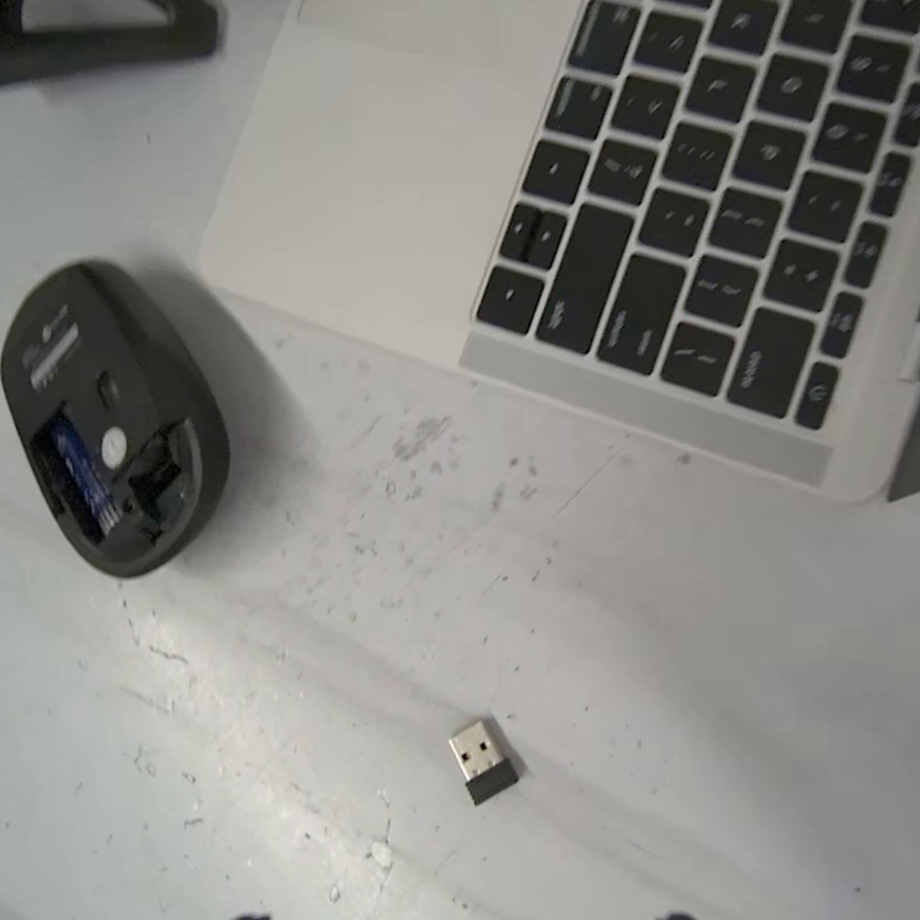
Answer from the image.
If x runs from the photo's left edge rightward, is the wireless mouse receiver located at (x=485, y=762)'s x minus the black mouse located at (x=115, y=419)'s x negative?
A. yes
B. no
B
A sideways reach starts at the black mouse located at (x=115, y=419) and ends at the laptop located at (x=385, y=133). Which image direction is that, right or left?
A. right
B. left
A
